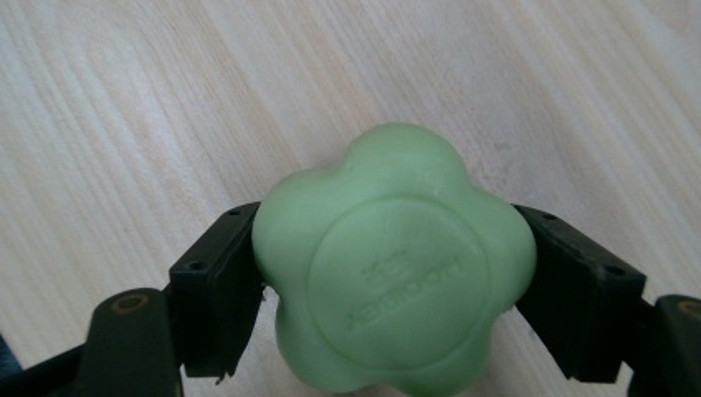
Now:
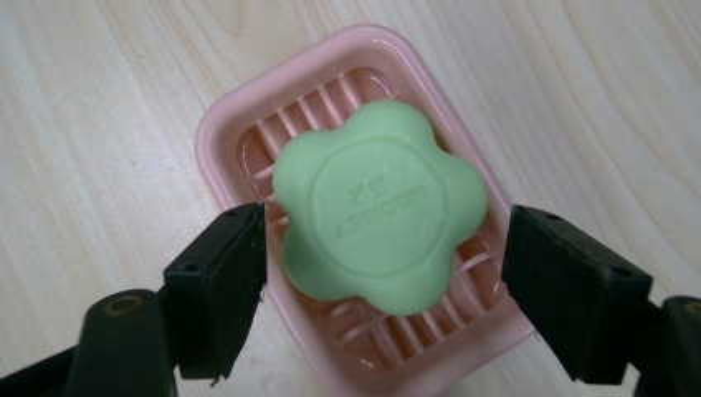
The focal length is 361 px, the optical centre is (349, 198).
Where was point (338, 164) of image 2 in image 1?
moved
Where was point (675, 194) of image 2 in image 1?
out of view
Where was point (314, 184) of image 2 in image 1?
moved
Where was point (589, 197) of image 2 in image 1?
out of view
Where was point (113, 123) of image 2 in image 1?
out of view
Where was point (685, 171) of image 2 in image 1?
out of view
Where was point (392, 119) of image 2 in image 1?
moved
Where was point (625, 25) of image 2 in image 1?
out of view
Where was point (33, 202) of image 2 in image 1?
out of view
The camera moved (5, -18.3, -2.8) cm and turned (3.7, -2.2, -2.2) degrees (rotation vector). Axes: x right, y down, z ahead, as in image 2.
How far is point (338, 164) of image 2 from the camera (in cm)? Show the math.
In image 1: it moved, so can't triangulate
Depth by eye ≈ 10.1 cm
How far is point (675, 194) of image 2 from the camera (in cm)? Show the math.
In image 1: out of view, so can't triangulate
Depth by eye ≈ 15.1 cm
